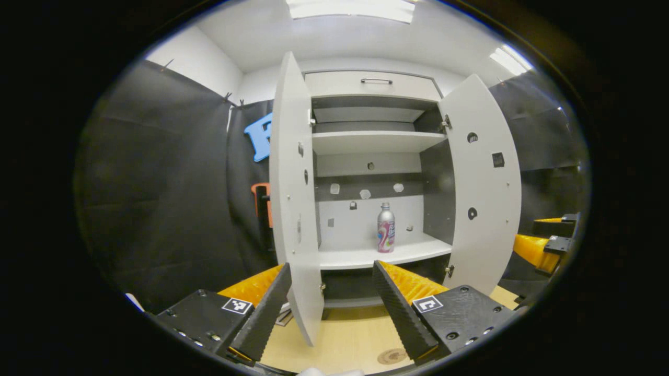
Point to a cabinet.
[373, 83]
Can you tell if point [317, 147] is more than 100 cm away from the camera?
no
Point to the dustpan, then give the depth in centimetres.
I can't see the dustpan here.
